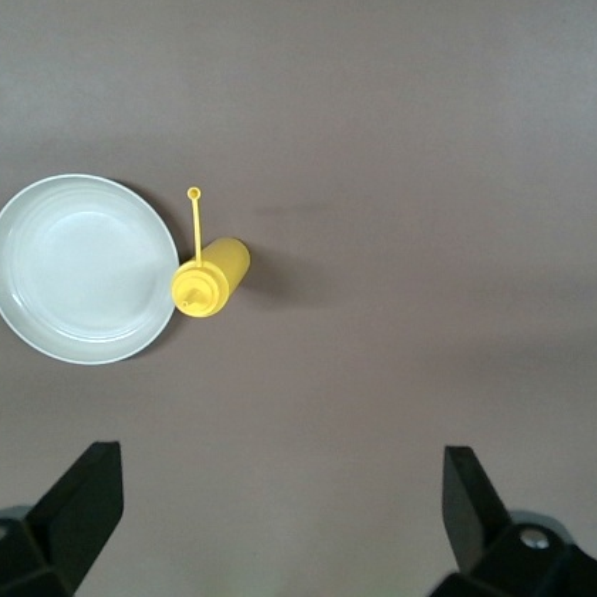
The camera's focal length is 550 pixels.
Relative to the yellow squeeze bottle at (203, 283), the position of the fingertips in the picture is lower.
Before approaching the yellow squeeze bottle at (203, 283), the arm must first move 8.0 cm to the left and 0.9 cm up.
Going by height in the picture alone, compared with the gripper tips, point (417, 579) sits lower.
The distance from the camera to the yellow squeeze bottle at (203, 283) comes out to 43.0 cm.
